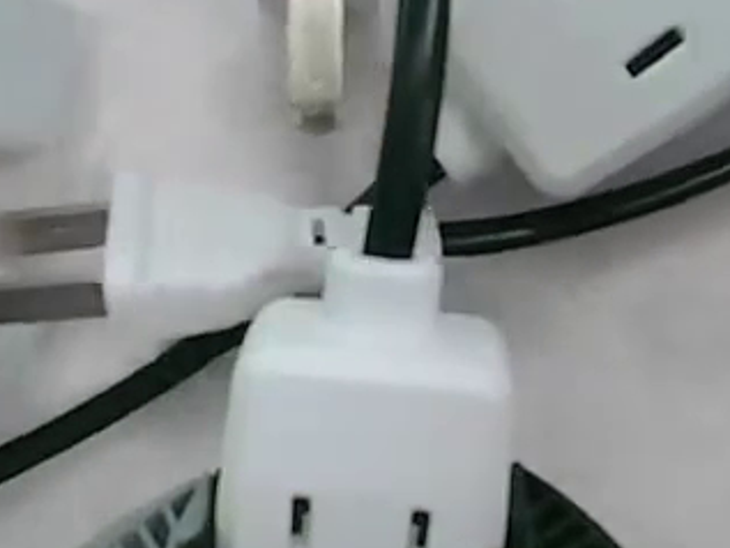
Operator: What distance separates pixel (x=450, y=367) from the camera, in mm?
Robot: about 101 mm
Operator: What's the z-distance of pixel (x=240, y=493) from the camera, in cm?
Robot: about 10.3 cm
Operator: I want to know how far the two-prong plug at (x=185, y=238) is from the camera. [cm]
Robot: about 11.8 cm
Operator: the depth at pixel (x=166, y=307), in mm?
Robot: about 116 mm
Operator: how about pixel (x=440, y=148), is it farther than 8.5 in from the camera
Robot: nope
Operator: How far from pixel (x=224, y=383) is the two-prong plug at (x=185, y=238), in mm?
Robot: about 29 mm
